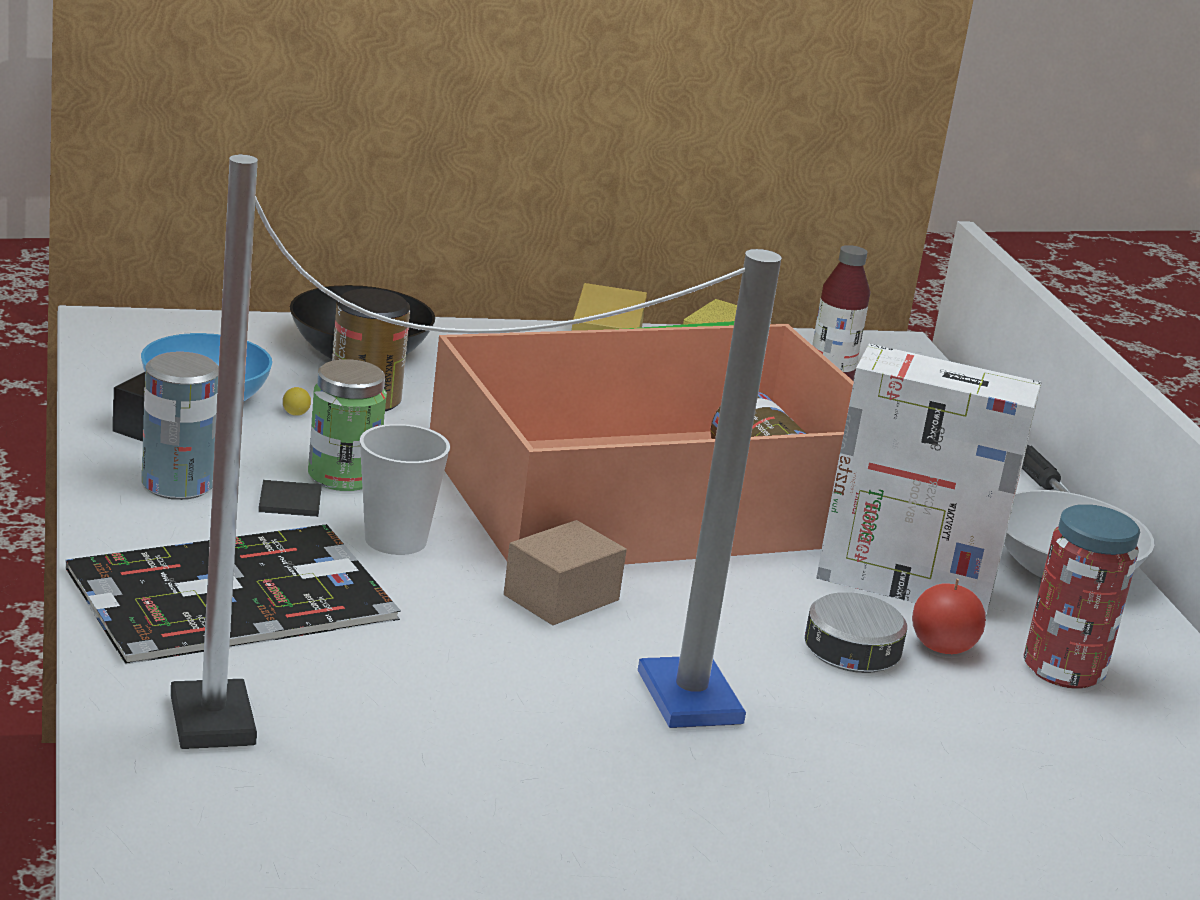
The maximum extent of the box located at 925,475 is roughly 0.2 m.
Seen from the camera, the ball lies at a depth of 2.1 m.
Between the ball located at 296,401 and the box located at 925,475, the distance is 0.6 m.
